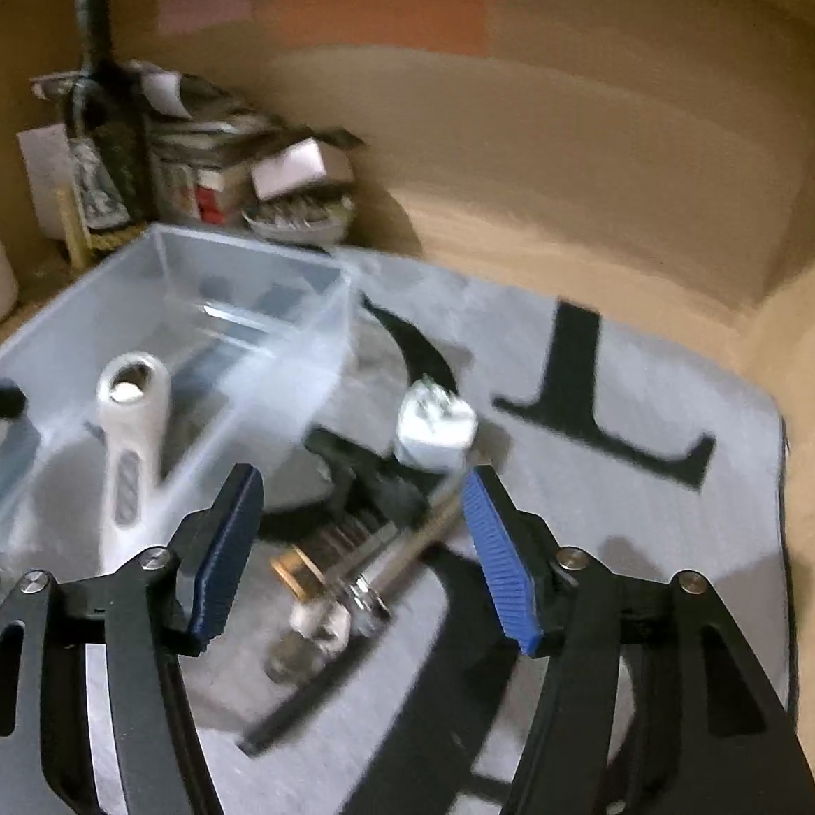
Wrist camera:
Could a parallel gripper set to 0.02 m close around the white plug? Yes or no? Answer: no
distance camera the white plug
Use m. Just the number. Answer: 0.221
